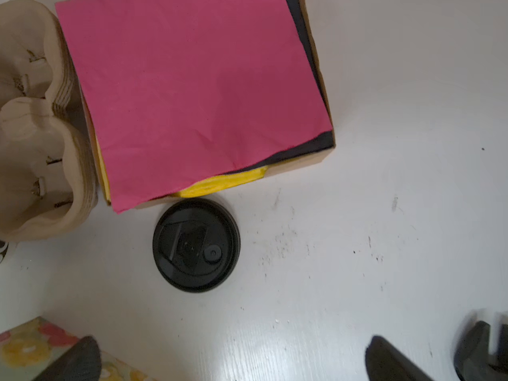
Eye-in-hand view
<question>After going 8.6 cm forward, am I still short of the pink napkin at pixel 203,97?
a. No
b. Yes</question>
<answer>b</answer>
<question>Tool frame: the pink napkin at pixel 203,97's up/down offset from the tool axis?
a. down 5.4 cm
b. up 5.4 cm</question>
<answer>b</answer>
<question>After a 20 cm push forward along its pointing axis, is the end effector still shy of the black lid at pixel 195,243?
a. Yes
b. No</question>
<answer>b</answer>
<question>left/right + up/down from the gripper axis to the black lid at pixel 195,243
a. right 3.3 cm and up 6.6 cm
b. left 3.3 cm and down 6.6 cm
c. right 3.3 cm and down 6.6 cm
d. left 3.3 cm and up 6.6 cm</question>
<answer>b</answer>
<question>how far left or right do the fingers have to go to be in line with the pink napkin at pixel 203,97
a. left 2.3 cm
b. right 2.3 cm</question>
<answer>a</answer>
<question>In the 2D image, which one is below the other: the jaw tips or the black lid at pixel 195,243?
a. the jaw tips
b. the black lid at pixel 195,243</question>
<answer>a</answer>
